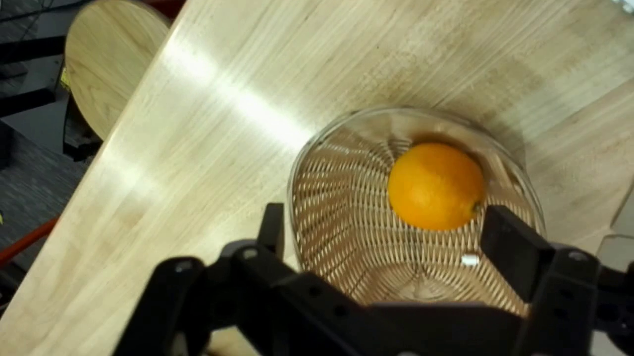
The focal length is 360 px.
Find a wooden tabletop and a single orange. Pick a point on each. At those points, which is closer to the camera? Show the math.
Wooden tabletop: pixel (222, 148), depth ≈ 31.9 cm
Single orange: pixel (435, 186), depth ≈ 20.5 cm
Compare the depths: 20.5 < 31.9
Answer: single orange
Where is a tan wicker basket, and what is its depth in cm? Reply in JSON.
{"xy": [337, 198], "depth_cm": 27.3}
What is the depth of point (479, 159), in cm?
21.9
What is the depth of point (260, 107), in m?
0.29
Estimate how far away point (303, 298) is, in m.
0.09
